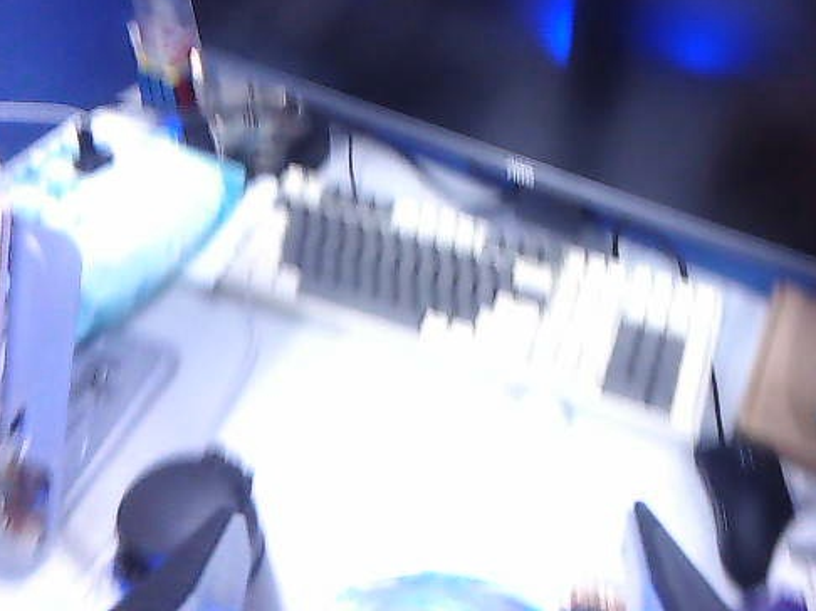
<question>Okay, and how long is the keyboard?</question>
<answer>About 0.43 m.</answer>
<question>Work out whether the keyboard or the dark monitor is the more distant one.</question>
<answer>The more distant is the keyboard.</answer>
<question>Judging from the image, how far is the keyboard located at (551, 313) from the dark monitor located at (753, 19)?</question>
<answer>Straight line: 0.32 m.</answer>
